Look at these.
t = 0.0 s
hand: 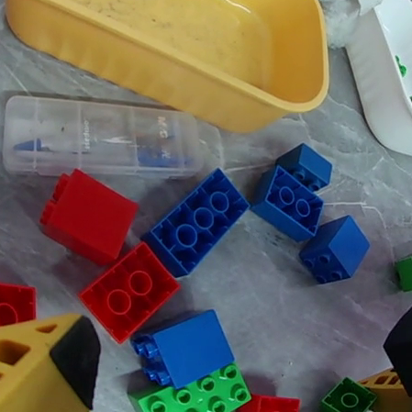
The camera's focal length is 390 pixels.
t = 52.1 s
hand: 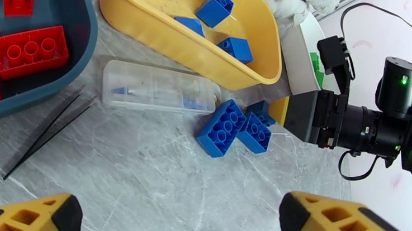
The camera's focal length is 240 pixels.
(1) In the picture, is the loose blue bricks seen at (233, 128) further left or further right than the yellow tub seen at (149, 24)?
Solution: Right.
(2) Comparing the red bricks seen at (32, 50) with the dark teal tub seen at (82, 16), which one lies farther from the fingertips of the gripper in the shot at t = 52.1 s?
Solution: The red bricks.
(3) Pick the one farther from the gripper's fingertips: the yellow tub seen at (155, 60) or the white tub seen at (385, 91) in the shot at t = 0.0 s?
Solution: The white tub.
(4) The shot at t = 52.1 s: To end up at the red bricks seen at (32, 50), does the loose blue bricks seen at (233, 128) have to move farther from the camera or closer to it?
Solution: Closer.
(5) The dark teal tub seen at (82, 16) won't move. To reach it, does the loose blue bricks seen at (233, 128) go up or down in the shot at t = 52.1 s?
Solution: Up.
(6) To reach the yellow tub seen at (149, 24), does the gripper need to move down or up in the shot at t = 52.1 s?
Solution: Up.
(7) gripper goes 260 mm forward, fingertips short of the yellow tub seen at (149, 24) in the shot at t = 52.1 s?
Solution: No.
